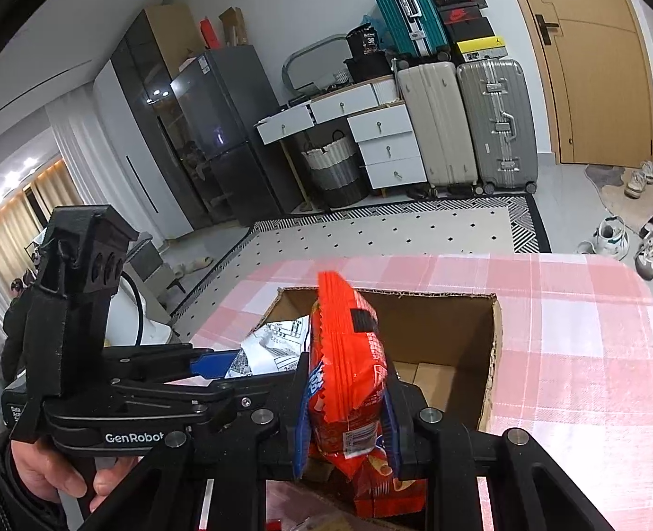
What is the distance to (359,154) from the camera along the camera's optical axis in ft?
5.822

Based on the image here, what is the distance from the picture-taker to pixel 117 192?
2.622 m

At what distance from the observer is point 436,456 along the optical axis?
0.056 m

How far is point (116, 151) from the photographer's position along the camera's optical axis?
98.46 inches

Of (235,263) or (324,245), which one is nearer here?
(324,245)

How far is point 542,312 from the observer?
0.244 meters

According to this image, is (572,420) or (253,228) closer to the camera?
(572,420)

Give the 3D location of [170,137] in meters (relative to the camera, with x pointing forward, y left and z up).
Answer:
(2.136, 1.392, 1.155)

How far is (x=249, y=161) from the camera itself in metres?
1.878

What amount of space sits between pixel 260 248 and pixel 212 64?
1.324m

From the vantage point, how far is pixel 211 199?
242.1cm

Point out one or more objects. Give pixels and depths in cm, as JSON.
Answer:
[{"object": "blurred red packet", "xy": [348, 356], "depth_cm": 9.3}]

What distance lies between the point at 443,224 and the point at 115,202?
3282 millimetres

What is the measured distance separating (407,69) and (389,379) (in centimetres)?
156.2

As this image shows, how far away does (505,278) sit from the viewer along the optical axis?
30.6cm

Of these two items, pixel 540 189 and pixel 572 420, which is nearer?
pixel 572 420

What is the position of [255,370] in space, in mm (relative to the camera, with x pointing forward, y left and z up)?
(167, 44, -63)

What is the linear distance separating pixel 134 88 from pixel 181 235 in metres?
1.710
